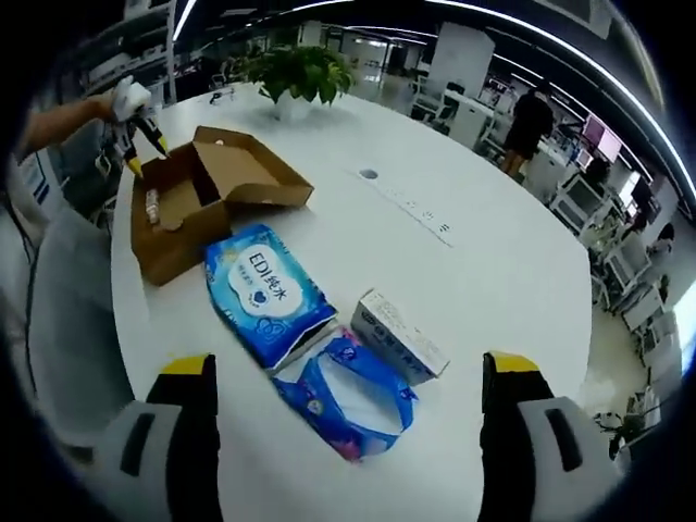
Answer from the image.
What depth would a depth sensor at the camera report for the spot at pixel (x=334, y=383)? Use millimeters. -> 187
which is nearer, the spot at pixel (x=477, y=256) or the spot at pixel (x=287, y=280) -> spot at pixel (x=287, y=280)
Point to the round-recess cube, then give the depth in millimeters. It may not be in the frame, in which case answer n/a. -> n/a
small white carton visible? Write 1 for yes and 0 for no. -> 1
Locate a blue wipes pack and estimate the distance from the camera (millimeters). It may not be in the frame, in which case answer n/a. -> (x=265, y=291), 258 mm
